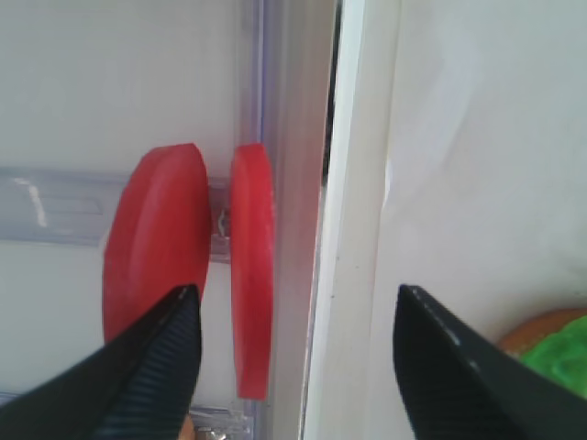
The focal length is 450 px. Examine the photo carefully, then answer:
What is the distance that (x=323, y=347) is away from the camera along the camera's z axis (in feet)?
0.710

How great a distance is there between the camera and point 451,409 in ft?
0.269

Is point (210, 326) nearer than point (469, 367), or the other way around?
point (469, 367)

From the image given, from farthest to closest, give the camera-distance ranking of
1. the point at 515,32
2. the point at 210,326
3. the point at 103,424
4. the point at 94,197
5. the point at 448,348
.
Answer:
the point at 210,326
the point at 94,197
the point at 515,32
the point at 448,348
the point at 103,424

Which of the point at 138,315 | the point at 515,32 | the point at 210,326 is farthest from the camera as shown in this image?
the point at 210,326

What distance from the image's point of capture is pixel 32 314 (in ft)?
0.724

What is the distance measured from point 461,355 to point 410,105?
113 mm

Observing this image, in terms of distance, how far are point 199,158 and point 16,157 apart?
0.087 metres

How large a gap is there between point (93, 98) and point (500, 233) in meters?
0.176

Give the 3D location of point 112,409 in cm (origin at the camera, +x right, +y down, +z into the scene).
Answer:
(-2.7, 3.1, 6.7)

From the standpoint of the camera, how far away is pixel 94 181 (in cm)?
19.3

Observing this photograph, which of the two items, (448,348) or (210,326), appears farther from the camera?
(210,326)

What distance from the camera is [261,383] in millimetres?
126

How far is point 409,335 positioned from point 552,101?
0.383 ft

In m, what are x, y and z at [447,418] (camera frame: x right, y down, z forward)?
(0.028, 0.041, 0.084)

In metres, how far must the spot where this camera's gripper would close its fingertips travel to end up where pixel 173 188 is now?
0.050

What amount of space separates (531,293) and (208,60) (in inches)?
6.65

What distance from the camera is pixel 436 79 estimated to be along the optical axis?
0.170 m

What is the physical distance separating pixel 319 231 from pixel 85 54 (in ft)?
0.383

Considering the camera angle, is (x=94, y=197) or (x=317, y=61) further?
(x=94, y=197)

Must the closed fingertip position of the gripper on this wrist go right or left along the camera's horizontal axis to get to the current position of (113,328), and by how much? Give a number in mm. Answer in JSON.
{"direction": "left", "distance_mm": 46}

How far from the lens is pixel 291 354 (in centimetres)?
22.0

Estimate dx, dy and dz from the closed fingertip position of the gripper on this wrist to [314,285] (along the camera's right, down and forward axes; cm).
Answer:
(0.8, 1.1, 8.4)

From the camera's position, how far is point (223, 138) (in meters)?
0.183

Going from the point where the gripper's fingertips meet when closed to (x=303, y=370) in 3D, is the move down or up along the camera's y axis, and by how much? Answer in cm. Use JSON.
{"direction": "down", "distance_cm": 5.7}

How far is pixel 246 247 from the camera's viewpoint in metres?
0.113

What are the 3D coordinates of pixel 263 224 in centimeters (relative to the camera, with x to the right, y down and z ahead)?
(-0.8, 0.6, 11.2)
